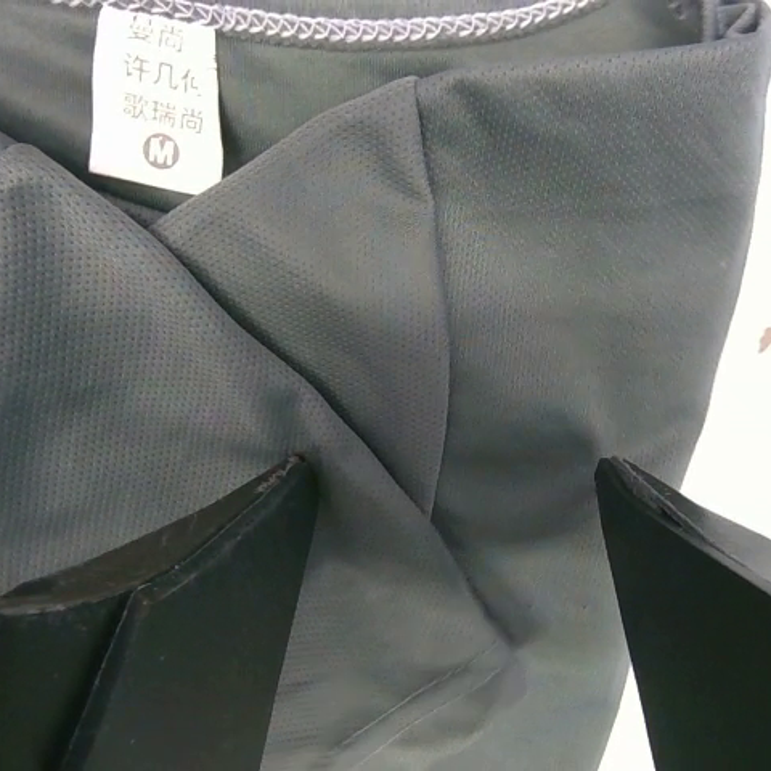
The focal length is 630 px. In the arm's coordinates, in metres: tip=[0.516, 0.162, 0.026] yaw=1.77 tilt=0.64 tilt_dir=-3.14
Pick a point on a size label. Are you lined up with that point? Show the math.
Size label: at (143, 97)
Where the gripper would land if lowered straight down: (452, 467)
Gap right in the image ≈ -0.060 m
Gap up in the image ≈ 0.081 m
Image right, in the arm's axes = (cos(yaw), sin(yaw)) = (cos(1.77), sin(1.77)) = (-0.198, 0.980)
Image up, in the arm's axes = (-sin(yaw), cos(yaw)) = (-0.980, -0.198)
Move = gap right × image right + gap up × image up = -0.060 × (-0.198, 0.980) + 0.081 × (-0.980, -0.198) = (-0.068, -0.075) m
Target = tip + move = (0.516, 0.162) + (-0.068, -0.075) = (0.448, 0.087) m
Distance to move = √((-0.068)² + (-0.075)²) = 0.101 m
Lined up (within 0.02 m)? 0.101 ≥ 0.02, so no
